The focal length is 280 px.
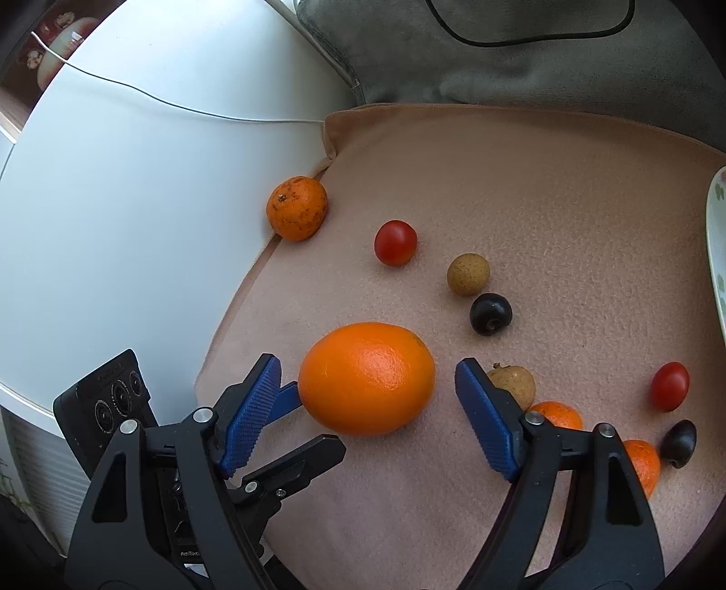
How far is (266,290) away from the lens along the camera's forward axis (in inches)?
11.78

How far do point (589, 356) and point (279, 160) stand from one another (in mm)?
354

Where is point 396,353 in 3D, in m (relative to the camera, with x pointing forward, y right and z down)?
(0.129, 0.015, 0.031)

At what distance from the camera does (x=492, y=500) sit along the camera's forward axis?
0.103m

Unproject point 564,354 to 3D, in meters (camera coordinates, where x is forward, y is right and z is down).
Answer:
(0.119, 0.108, 0.036)

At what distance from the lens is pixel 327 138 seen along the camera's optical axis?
0.327 meters

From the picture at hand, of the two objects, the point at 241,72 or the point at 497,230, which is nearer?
the point at 497,230

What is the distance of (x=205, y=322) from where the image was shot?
1.026ft

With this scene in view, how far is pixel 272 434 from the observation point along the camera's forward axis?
205 mm

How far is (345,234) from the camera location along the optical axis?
10.37 inches

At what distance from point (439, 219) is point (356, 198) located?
10.4 centimetres

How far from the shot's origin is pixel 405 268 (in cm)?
20.6

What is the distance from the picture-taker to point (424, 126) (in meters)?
0.262

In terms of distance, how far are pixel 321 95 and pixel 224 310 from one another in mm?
307

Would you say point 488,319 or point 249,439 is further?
point 488,319

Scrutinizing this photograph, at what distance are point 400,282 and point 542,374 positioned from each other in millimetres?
118

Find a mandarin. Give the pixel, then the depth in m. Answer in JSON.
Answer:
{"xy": [296, 208], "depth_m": 0.269}

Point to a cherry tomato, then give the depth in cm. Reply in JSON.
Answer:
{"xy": [395, 242], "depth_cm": 19.4}

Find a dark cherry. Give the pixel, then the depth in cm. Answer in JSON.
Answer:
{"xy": [490, 313], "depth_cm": 14.1}

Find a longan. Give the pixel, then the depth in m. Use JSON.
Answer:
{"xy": [468, 274], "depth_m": 0.157}

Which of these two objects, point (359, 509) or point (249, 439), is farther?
point (359, 509)
